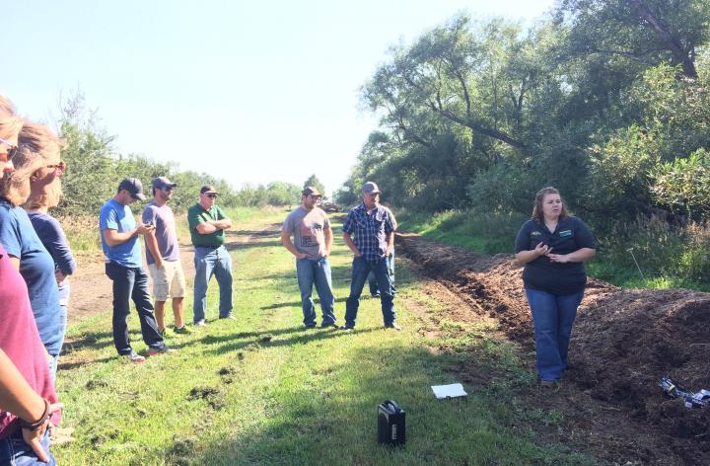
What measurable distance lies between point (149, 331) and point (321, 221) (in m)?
2.83

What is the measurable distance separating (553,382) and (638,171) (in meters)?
7.10

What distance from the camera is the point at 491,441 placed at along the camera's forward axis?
3559mm

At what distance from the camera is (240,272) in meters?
13.4

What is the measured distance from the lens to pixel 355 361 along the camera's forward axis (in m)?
5.47

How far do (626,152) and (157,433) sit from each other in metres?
10.3

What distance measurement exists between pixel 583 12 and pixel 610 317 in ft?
49.3

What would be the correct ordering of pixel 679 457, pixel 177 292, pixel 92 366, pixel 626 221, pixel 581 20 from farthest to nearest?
pixel 581 20 → pixel 626 221 → pixel 177 292 → pixel 92 366 → pixel 679 457

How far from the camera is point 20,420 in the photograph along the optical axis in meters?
1.56

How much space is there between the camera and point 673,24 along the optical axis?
14766 millimetres

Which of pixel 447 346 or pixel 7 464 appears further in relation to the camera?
pixel 447 346

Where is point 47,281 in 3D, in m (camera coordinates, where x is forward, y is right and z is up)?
(2.40, -1.61, -0.26)

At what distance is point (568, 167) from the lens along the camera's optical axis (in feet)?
43.9

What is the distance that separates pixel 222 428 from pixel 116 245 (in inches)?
103

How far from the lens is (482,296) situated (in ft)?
29.0

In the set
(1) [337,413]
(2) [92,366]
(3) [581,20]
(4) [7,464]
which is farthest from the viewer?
(3) [581,20]

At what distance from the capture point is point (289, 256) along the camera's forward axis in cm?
1672

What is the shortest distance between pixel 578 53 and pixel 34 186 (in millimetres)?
18863

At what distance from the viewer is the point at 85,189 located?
1858cm

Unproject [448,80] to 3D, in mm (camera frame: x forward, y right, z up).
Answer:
(27766, 5645, 9230)

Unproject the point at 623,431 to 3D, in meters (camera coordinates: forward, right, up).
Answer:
(3.73, 2.18, -1.62)

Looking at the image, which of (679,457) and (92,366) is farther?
(92,366)

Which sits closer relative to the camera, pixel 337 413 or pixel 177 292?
pixel 337 413
